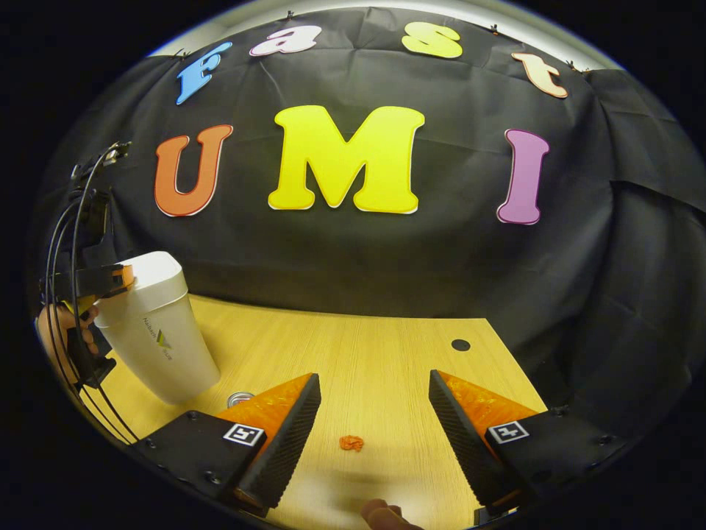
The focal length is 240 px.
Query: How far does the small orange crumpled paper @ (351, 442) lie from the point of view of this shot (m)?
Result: about 0.282 meters
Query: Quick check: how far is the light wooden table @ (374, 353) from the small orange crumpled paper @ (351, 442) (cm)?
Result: about 26.7 centimeters
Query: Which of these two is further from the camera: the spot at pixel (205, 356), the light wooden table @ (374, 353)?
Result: the light wooden table @ (374, 353)
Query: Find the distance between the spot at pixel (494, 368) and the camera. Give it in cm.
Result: about 44.4 centimeters
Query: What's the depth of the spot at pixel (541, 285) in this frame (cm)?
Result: about 54.7 centimeters
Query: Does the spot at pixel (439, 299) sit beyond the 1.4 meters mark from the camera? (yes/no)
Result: no
